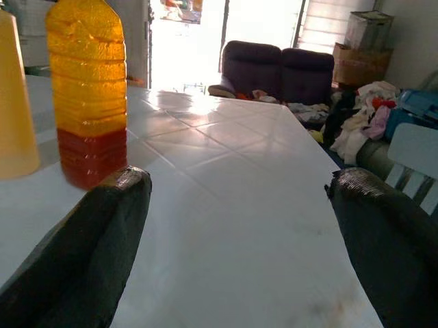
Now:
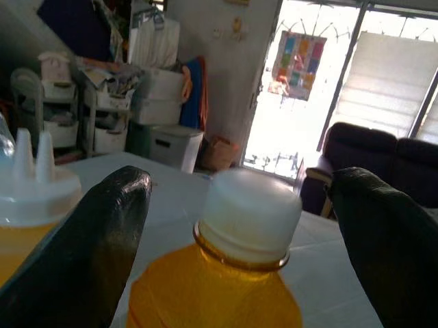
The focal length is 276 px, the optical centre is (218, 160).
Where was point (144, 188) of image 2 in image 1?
on the gripper
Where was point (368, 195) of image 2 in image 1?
on the gripper
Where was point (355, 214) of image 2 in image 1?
on the gripper
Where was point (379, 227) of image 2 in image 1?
on the gripper
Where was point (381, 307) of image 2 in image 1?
on the gripper
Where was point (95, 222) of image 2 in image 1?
on the gripper
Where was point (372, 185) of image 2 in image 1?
on the gripper
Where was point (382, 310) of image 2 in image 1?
on the gripper
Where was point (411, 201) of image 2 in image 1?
on the gripper
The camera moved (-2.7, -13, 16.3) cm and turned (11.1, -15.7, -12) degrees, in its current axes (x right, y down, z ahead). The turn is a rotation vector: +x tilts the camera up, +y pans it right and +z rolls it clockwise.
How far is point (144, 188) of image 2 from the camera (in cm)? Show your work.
In image 1: it moves with the camera, so can't triangulate
Estimated depth ≈ 9.0 cm
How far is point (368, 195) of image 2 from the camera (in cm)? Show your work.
In image 1: it moves with the camera, so can't triangulate
Estimated depth ≈ 7.7 cm
